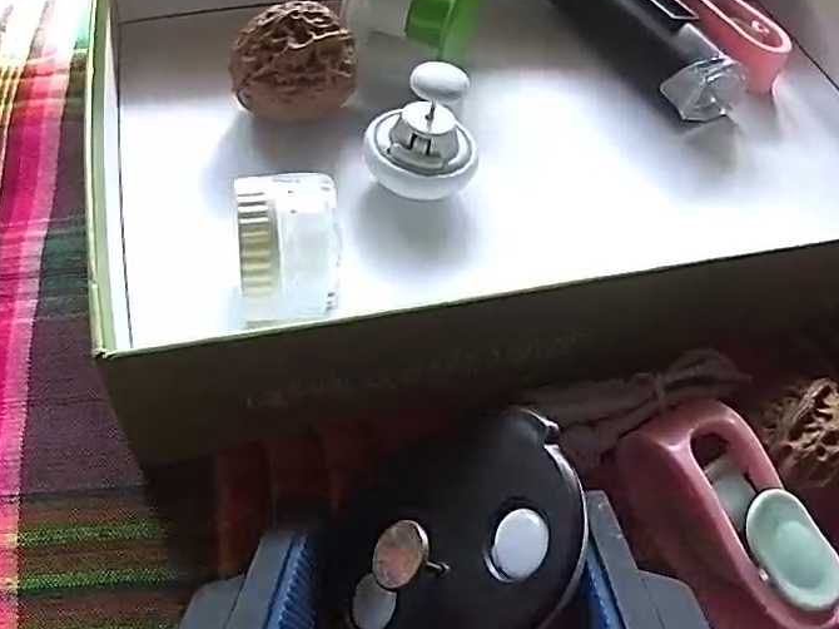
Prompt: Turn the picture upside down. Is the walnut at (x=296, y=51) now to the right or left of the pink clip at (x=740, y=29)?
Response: right

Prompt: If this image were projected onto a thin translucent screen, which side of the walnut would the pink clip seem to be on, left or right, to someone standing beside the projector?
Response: right

